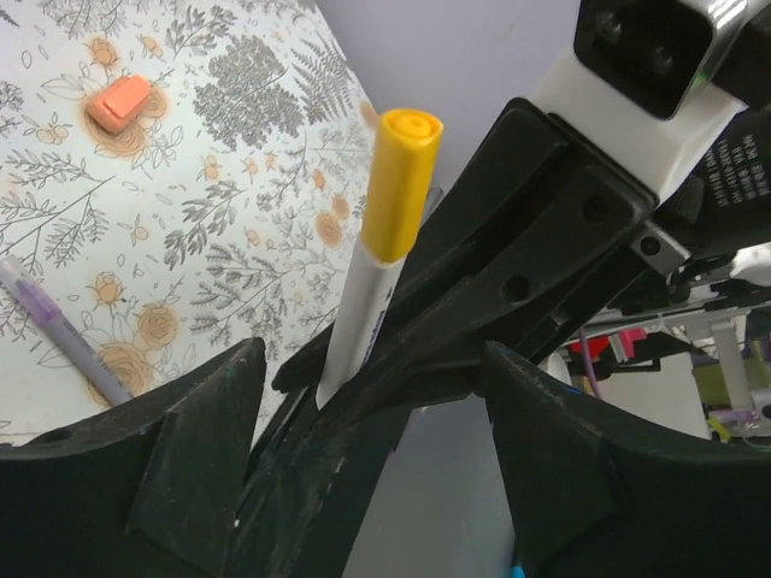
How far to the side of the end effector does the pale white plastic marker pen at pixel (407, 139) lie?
right: 7 mm
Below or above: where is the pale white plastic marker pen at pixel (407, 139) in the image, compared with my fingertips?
above
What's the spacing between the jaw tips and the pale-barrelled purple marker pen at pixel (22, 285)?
213 mm
